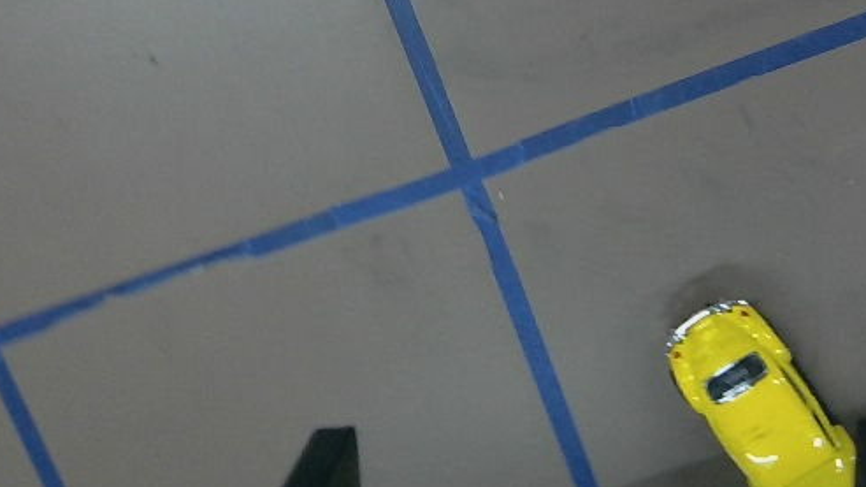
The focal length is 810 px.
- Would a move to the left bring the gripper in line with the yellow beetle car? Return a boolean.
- false
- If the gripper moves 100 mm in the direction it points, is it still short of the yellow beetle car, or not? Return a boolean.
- true
